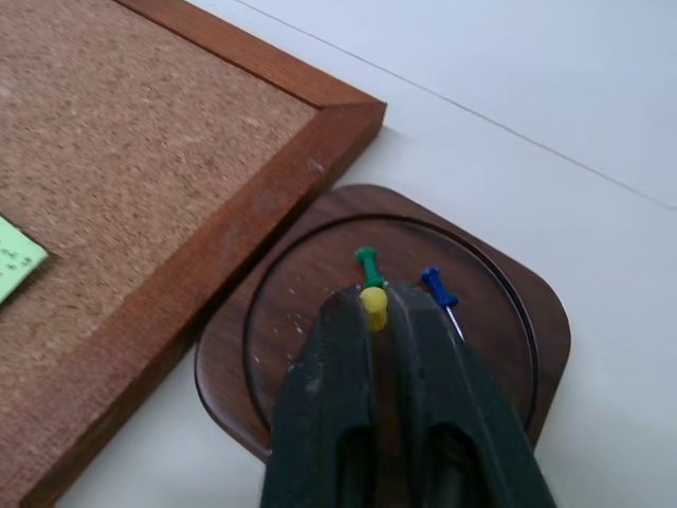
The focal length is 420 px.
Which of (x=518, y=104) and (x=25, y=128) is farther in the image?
(x=518, y=104)

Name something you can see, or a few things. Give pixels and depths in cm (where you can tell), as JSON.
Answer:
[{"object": "yellow pushpin", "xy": [371, 303]}, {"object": "green pushpin", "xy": [367, 261], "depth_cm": 12.5}, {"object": "tray", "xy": [497, 350], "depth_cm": 11.8}, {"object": "blue pushpin", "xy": [435, 283], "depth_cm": 12.5}]

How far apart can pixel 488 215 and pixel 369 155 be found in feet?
0.164

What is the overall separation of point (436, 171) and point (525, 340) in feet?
0.235

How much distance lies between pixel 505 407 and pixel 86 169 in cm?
13.6

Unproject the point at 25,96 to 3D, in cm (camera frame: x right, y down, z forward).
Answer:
(-10.9, -5.6, 14.6)

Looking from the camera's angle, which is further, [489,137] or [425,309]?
[489,137]

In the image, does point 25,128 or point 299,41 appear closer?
point 25,128

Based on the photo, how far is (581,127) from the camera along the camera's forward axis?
0.185m

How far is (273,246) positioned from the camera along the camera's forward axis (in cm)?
12.8

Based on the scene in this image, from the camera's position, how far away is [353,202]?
138mm

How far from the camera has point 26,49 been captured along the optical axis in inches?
6.22

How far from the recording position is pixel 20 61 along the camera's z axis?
0.505 ft

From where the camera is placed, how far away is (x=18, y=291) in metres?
0.111

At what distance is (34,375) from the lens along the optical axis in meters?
0.101

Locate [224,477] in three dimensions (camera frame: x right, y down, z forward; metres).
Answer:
(-0.028, 0.056, 0.105)

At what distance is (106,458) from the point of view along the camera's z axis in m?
0.104

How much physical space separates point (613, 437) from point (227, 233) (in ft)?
0.413
